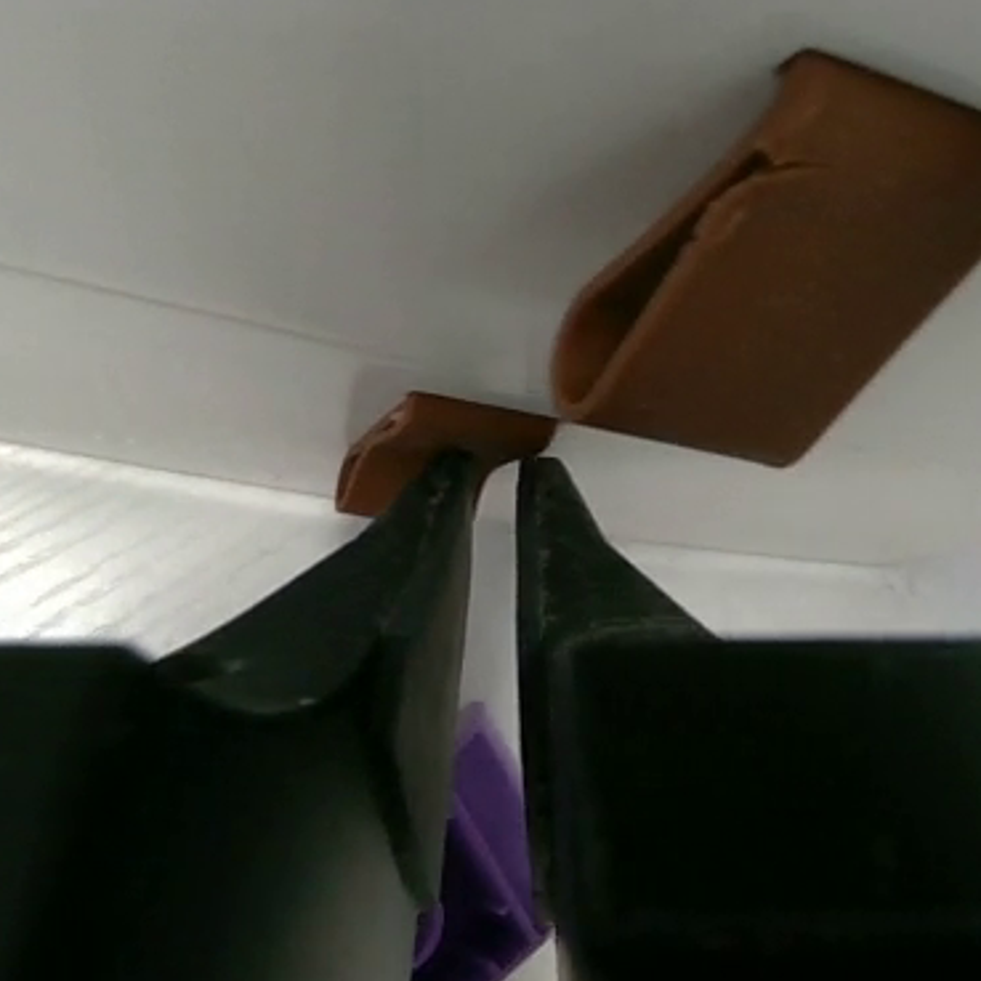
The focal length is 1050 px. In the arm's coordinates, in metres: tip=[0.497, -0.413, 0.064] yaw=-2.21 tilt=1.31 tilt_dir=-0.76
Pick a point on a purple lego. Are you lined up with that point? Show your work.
Purple lego: pixel (482, 929)
Spot straight below the gripper: (493, 478)
Gap right in the picture ~ 0.008 m
Gap up in the picture ~ -0.060 m
Picture right, in the arm's axes = (cos(yaw), sin(yaw)) = (cos(-2.21), sin(-2.21)) = (-0.597, -0.803)
Picture up, in the arm's axes = (-sin(yaw), cos(yaw)) = (0.803, -0.597)
Move = gap right * picture right + gap up * picture up = 0.008 * (-0.597, -0.803) + (-0.060) * (0.803, -0.597) = (-0.053, 0.029) m
New position = tip + move = (0.497, -0.413) + (-0.053, 0.029) = (0.444, -0.384) m
Length of the move = sqrt((-0.053)**2 + 0.029**2) = 0.060 m
Lined up (within 0.02 m)? 0.060 >= 0.02, so no
